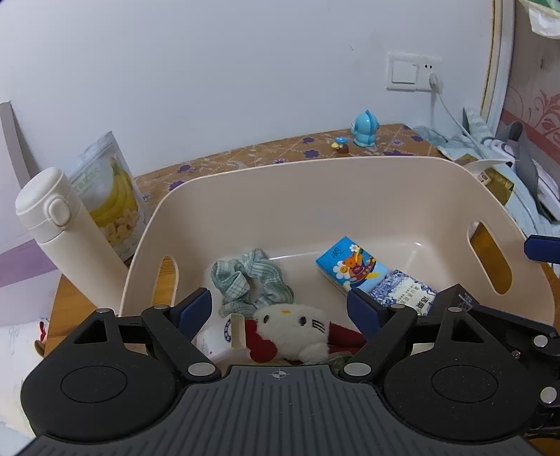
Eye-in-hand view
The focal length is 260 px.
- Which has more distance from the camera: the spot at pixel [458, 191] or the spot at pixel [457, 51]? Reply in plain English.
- When the spot at pixel [457, 51] and the spot at pixel [458, 191] are compared by camera distance, the farther is the spot at pixel [457, 51].
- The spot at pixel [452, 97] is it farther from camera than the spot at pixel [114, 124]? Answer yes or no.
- yes
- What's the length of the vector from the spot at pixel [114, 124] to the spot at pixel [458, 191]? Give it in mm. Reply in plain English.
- Straight-line distance, the spot at pixel [114, 124] to the spot at pixel [458, 191]: 537 mm.
